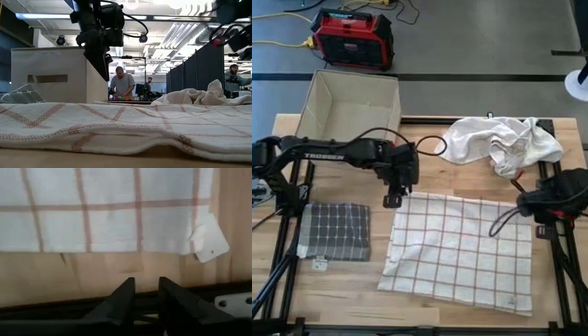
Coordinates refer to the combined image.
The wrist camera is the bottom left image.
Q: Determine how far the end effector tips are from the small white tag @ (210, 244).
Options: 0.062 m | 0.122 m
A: 0.122 m
